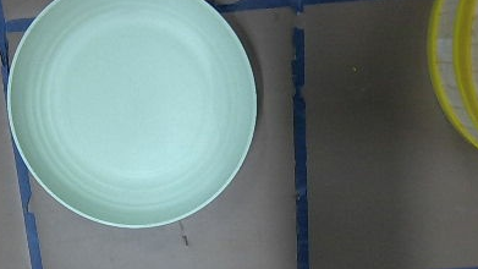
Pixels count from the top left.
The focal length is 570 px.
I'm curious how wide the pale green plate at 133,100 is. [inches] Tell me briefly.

Just about 7.8in.

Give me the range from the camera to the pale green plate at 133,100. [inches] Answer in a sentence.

The pale green plate at 133,100 sits about 18.7in away.

